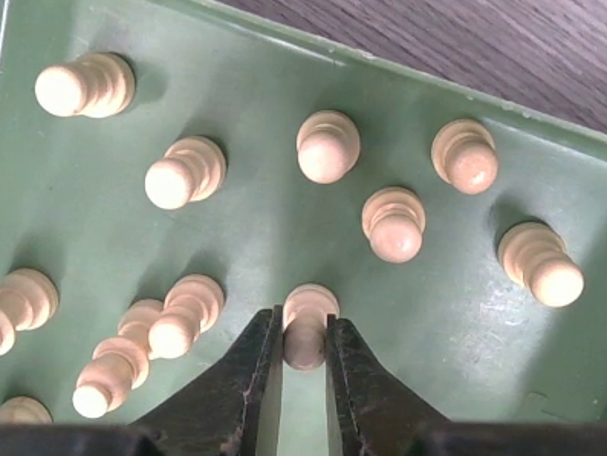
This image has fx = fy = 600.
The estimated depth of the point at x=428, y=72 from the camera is 14.7 centimetres.
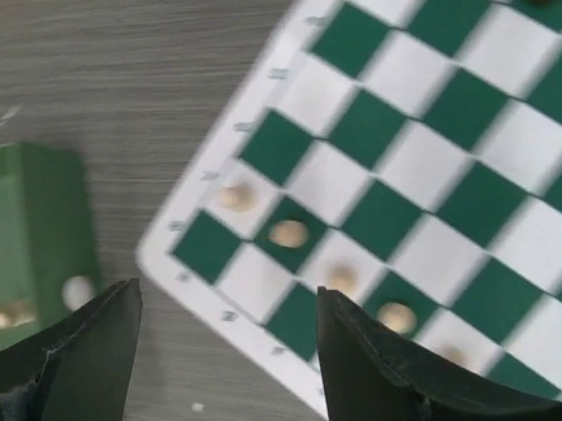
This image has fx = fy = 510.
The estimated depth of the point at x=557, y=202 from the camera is 27.4 centimetres.
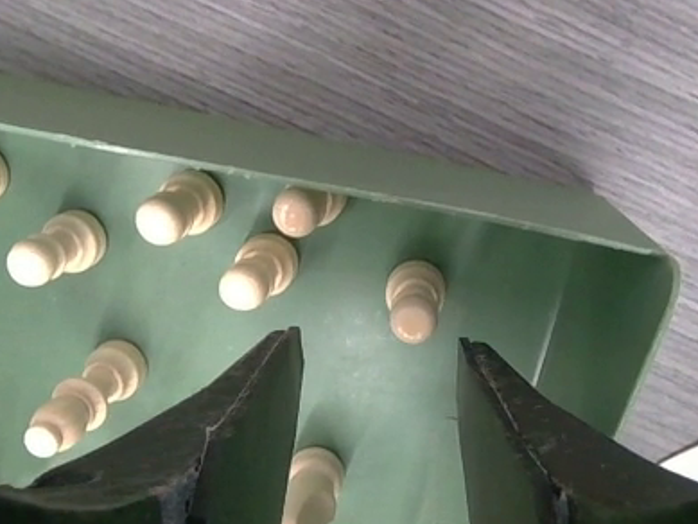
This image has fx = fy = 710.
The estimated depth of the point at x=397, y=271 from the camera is 17.9 centimetres.
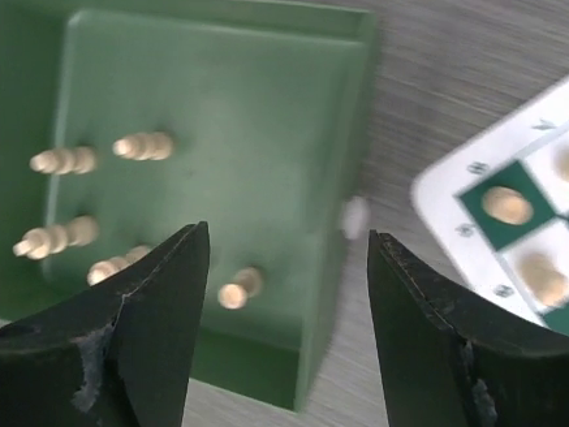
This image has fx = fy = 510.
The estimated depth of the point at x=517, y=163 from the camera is 25.3 centimetres.
